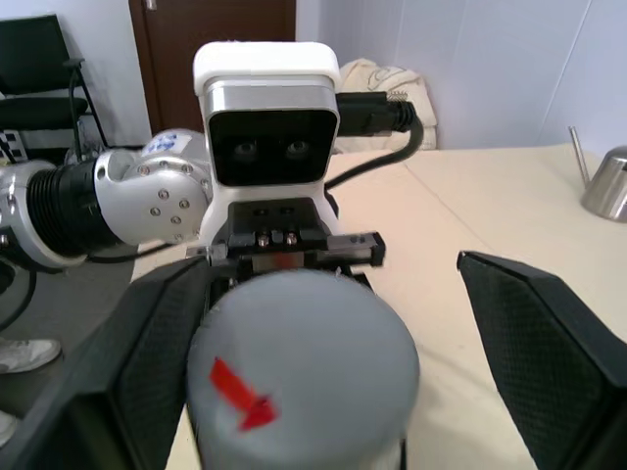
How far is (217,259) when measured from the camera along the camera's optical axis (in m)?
0.132

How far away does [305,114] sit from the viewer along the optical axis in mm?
120

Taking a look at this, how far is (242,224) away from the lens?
0.141 meters

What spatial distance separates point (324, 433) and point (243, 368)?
19mm

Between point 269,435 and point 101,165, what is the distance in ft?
0.644

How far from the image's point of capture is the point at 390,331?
0.085 m

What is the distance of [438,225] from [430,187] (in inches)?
4.09

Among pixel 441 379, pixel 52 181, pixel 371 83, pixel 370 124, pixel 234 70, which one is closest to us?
pixel 234 70

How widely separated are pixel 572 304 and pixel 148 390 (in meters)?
0.074

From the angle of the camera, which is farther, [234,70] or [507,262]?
[234,70]

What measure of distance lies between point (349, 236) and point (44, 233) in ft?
0.586

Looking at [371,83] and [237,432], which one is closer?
[237,432]

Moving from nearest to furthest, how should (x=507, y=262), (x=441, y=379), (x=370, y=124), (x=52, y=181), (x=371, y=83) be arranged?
(x=507, y=262) < (x=370, y=124) < (x=52, y=181) < (x=441, y=379) < (x=371, y=83)

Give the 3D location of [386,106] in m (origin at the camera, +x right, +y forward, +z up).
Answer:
(0.030, 0.149, 0.049)

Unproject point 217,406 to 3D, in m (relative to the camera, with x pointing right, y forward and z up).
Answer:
(-0.016, 0.070, -0.031)

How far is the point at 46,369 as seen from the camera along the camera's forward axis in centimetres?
103.5

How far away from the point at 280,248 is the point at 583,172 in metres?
0.614

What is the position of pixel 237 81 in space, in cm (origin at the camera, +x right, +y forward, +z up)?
(-2.1, 11.6, 4.6)

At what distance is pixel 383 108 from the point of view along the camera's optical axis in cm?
15.0

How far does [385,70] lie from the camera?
1.090 metres

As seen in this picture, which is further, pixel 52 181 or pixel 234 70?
pixel 52 181

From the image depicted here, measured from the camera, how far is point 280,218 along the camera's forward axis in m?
0.146

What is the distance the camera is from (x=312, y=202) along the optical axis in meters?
0.155
